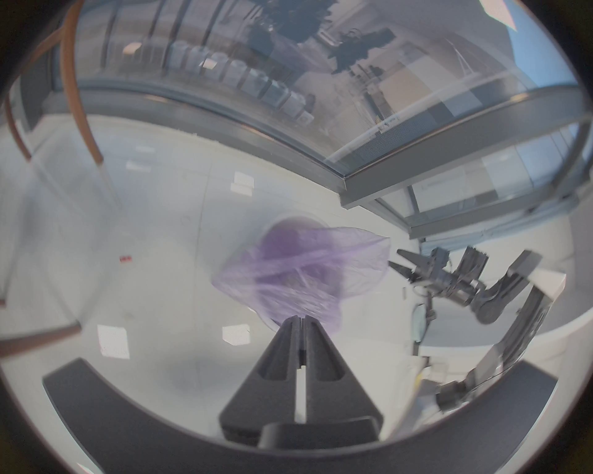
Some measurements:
dist point <157, 226> to point <187, 239>?
A: 8.4 centimetres B: 18.1 centimetres C: 38.8 centimetres
A

I'm wondering how far point <350, 120> is from point <200, 223>.
A: 31.3 centimetres B: 60.9 centimetres
B

Compute the depth of point <157, 226> in camera coordinates.
A: 31.4 centimetres B: 58.9 centimetres
A

the depth at point <187, 239>?
A: 35.7 centimetres B: 17.0 centimetres
A

Determine the distance from point <395, 258> to point <239, 131>.
A: 135.8 centimetres B: 79.6 centimetres C: 46.6 centimetres
A

Which is nearest the camera out of point <239, 131> and point <200, 223>?
A: point <200, 223> B: point <239, 131>
A

